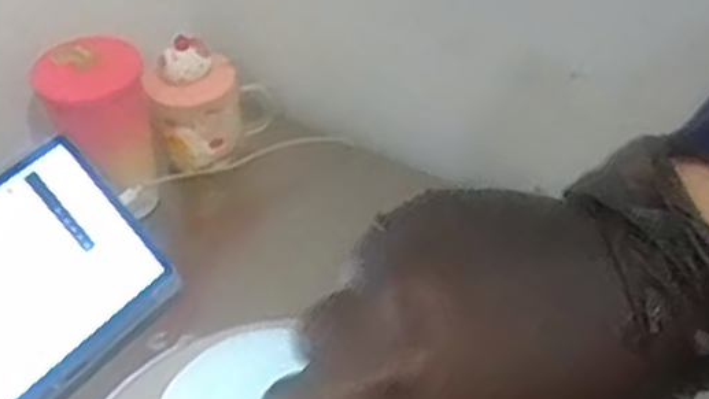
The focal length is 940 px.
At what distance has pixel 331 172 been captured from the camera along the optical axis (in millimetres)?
1057

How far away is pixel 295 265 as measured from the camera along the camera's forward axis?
1.162 meters

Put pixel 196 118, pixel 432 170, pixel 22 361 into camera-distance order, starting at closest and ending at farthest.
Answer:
1. pixel 22 361
2. pixel 196 118
3. pixel 432 170

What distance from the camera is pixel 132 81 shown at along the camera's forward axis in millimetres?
834

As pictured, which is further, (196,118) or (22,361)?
(196,118)

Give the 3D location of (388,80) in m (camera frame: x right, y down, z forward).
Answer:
(0.036, -0.124, 0.978)

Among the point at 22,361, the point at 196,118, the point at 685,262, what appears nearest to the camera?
the point at 685,262

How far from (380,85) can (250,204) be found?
8.85 inches

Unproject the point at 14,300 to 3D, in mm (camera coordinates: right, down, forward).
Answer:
(-289, 86, 807)

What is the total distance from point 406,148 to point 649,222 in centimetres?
80.3

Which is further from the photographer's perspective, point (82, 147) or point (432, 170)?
point (432, 170)

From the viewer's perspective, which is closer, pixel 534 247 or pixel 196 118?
pixel 534 247

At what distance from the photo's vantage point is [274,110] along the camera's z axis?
1057 mm

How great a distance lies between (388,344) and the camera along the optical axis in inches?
9.00

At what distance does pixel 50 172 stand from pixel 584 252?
2.210 feet

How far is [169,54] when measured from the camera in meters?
0.921

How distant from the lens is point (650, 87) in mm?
808

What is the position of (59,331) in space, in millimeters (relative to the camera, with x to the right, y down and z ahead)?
(-255, 114, 820)

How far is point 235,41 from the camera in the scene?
1.032 m

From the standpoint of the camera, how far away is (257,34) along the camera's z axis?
3.323 ft

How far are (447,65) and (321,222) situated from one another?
28.6cm

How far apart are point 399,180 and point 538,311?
823 mm

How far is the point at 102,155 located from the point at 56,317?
0.151 metres
